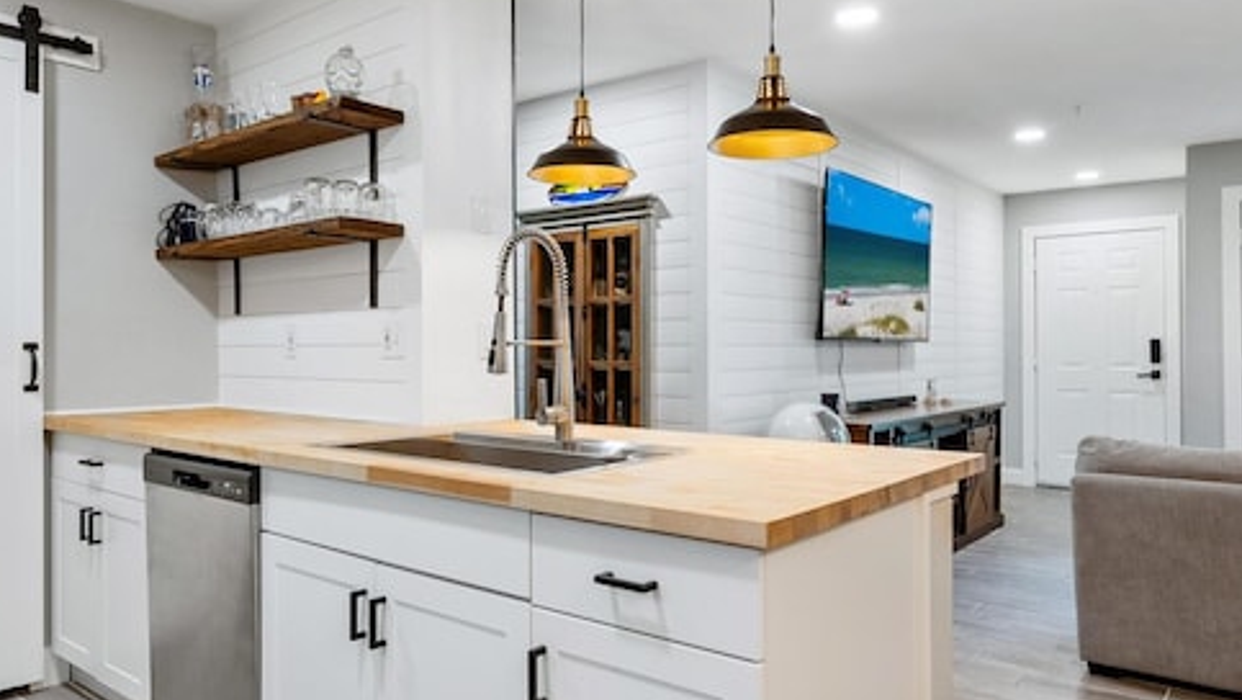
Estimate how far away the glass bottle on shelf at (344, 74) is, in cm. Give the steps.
Edge pixels: (344, 44), (344, 97)
Physical span ≈ 17.5 cm
Apparent span = 97 - 44 = 53 px
Focal length ≈ 900 px
Distance = focal length · physical span / apparent span = 900 · 17.5 / 53 = 297.2 cm
